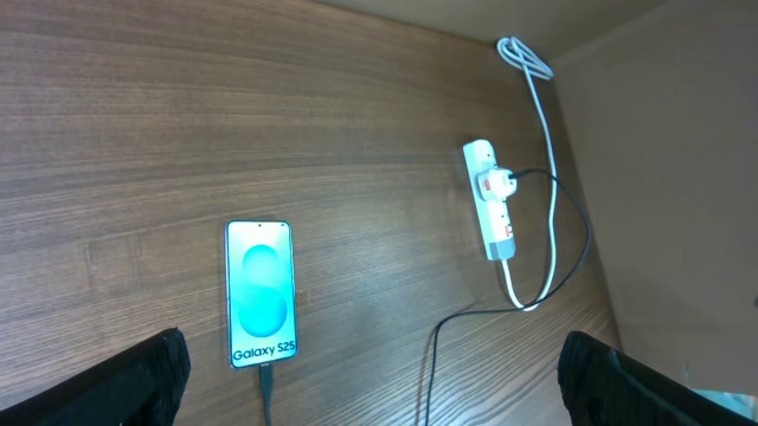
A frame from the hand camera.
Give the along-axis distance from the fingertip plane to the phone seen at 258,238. 279 millimetres.
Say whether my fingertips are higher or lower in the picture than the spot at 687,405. Higher.
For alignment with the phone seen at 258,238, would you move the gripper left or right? Left.
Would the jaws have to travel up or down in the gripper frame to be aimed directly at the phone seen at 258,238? Down.
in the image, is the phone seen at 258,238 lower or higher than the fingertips Higher.
